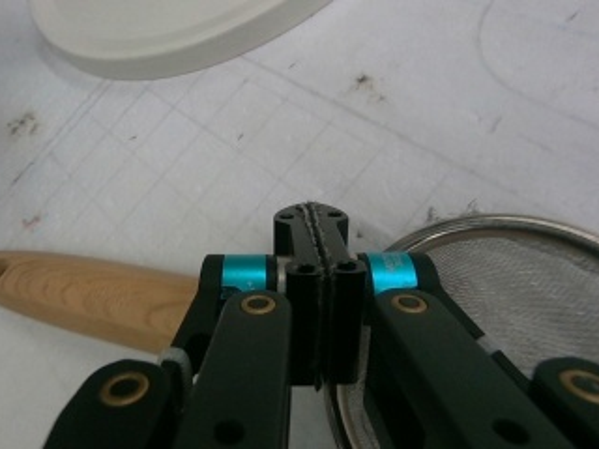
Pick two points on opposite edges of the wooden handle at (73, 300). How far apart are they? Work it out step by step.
Physical span ~ 2.3 cm
Endpoints: (67, 329), (83, 259)
Span in the image = sqrt((83 - 67)**2 + (329 - 259)**2) = 72 px
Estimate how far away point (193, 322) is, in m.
0.072
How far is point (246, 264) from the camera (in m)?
0.081
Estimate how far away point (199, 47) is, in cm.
15.1
